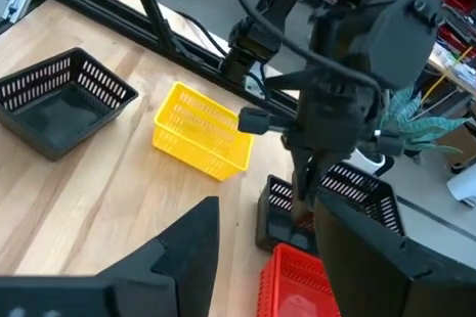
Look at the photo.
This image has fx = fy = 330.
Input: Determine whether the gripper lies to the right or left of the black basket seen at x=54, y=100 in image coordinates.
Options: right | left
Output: right
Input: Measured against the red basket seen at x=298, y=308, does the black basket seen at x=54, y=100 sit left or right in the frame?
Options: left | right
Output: left
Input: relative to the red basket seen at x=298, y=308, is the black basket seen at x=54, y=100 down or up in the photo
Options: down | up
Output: up
